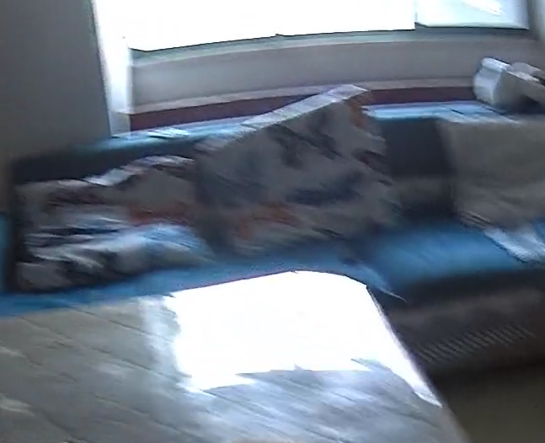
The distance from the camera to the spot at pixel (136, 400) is 48.9 centimetres.
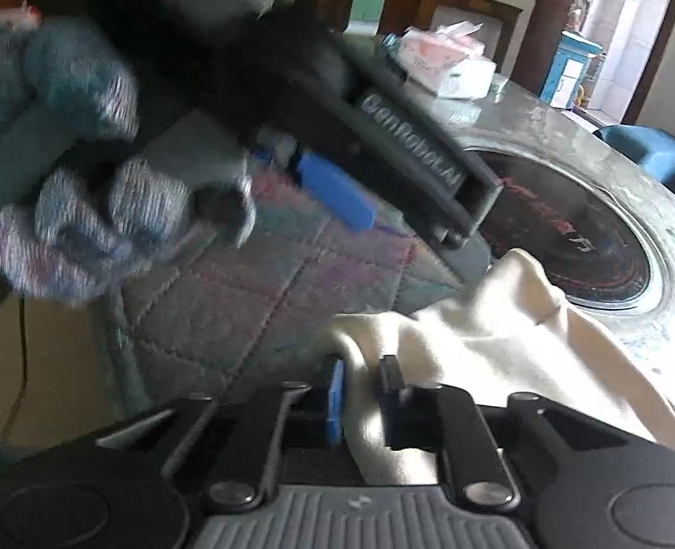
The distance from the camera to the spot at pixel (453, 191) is 12.6 centimetres.
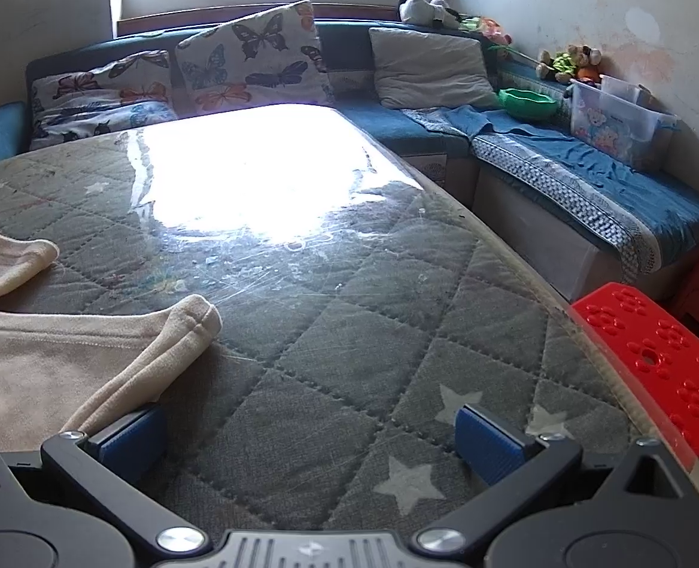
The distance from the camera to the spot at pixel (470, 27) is 201.7 centimetres.
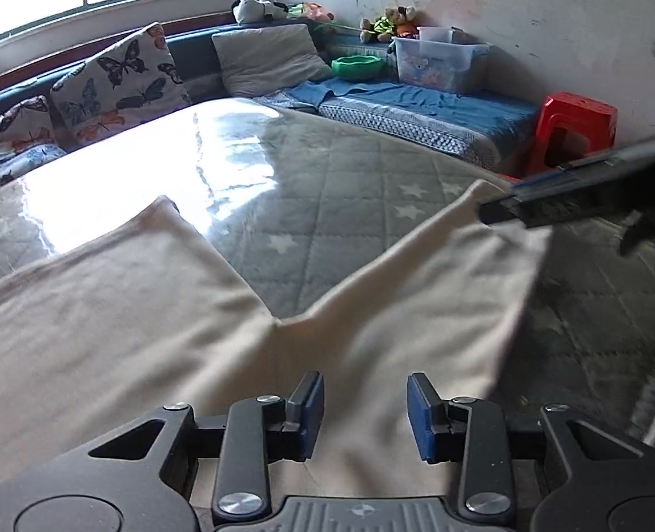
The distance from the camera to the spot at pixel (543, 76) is 165.1 centimetres.
